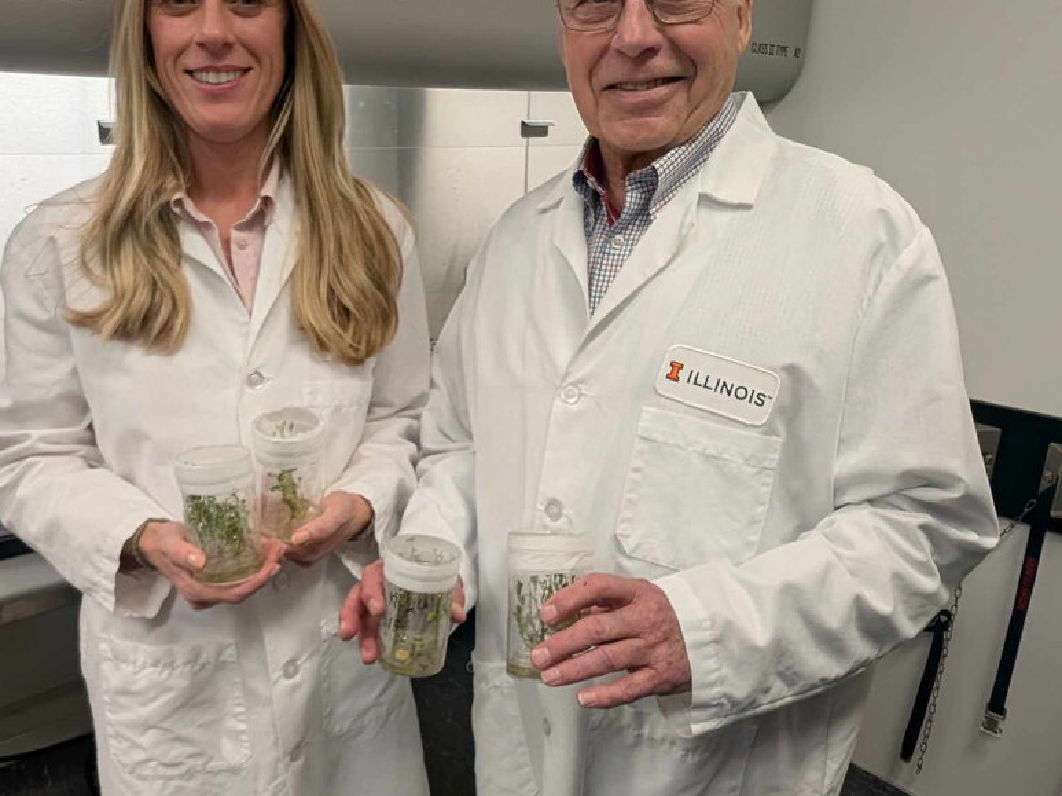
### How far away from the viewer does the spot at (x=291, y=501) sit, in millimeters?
About 856 millimeters from the camera.

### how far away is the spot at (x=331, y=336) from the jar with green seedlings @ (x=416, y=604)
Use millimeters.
approx 278 millimeters

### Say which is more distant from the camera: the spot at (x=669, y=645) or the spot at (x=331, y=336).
The spot at (x=331, y=336) lies farther out.

